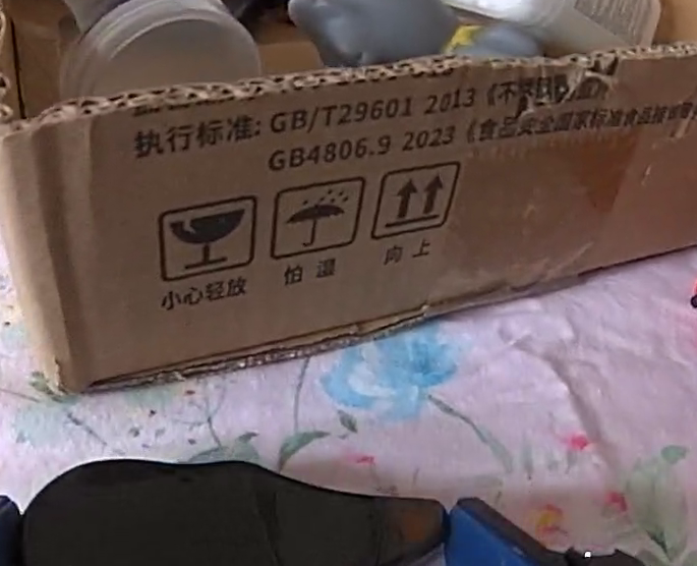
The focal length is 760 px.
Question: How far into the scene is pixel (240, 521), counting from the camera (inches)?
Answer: 5

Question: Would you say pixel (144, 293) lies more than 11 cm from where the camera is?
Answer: Yes.

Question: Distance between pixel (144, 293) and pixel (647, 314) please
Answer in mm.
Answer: 150

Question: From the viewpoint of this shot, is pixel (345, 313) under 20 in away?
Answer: Yes.

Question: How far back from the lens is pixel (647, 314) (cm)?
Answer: 22

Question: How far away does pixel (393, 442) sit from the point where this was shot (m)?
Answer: 0.18

